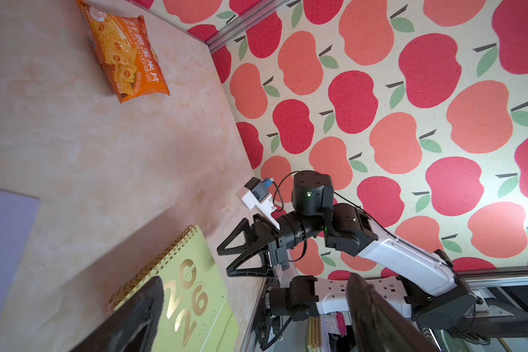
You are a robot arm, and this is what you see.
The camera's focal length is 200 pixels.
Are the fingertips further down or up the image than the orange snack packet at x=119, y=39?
down
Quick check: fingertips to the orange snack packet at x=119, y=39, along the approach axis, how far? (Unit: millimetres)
282 mm
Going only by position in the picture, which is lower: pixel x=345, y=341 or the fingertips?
pixel x=345, y=341
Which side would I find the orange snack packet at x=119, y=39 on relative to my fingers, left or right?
left
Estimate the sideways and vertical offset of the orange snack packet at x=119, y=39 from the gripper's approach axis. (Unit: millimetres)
196 mm left; 121 mm up
